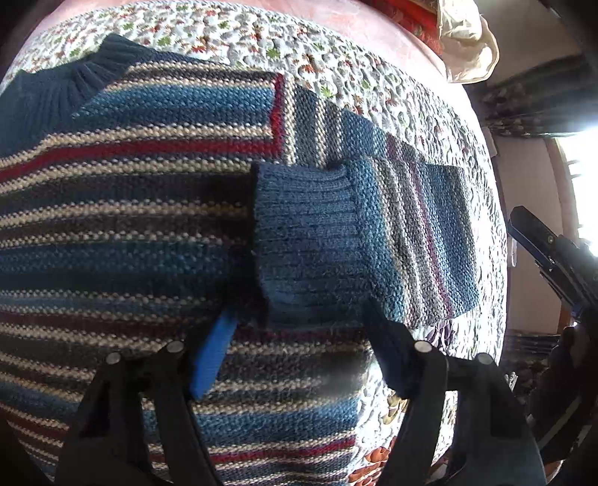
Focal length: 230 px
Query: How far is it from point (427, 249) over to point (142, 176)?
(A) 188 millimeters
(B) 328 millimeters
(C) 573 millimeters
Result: (A)
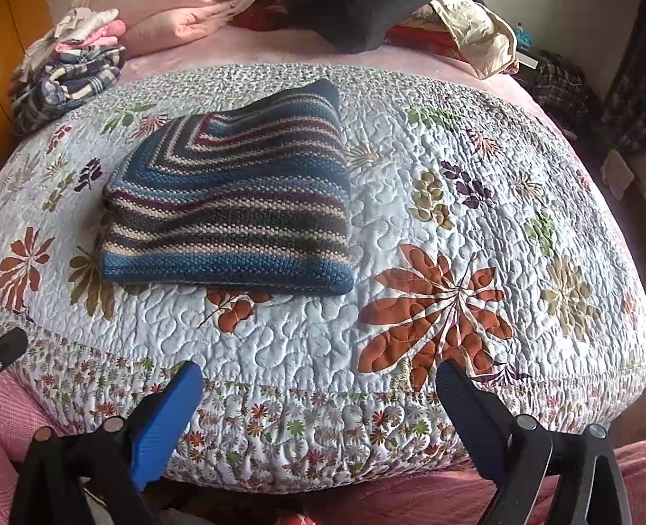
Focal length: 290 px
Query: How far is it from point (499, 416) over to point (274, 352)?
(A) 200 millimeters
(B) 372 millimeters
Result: (A)
